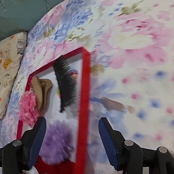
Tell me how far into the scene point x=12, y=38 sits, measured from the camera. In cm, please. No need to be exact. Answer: 51 centimetres
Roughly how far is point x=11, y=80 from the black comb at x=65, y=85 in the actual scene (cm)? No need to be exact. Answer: 39 centimetres
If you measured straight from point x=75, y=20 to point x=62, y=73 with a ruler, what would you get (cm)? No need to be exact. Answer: 20 centimetres
